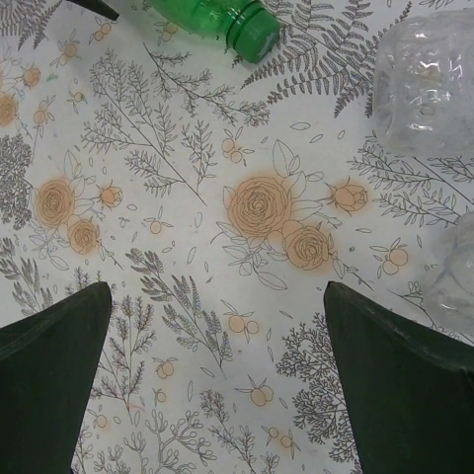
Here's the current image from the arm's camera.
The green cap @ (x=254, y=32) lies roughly 169 millimetres from the fingertips.
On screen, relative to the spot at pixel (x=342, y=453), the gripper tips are higher.
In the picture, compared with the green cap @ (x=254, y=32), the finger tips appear lower.
